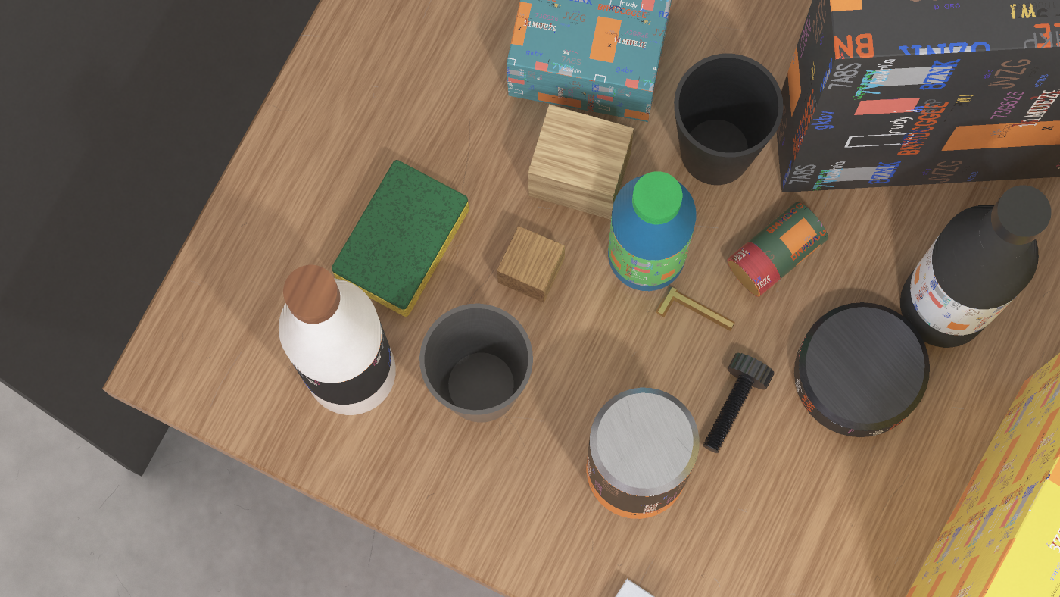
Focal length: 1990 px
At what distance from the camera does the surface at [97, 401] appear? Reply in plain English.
The distance between the camera and the surface at [97, 401] comes out to 1.95 m.
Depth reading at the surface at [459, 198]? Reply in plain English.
Looking through the camera, the surface at [459, 198] is about 1.33 m away.
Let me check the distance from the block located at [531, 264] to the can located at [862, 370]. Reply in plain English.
As the crow flies, the block located at [531, 264] to the can located at [862, 370] is 0.23 m.
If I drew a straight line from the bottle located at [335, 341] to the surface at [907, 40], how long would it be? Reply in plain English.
As the crow flies, the bottle located at [335, 341] to the surface at [907, 40] is 0.37 m.
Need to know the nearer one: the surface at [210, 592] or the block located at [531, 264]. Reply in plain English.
The nearer to the camera, of the surface at [210, 592] and the block located at [531, 264], is the block located at [531, 264].
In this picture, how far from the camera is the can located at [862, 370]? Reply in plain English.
The can located at [862, 370] is at a depth of 1.29 m.
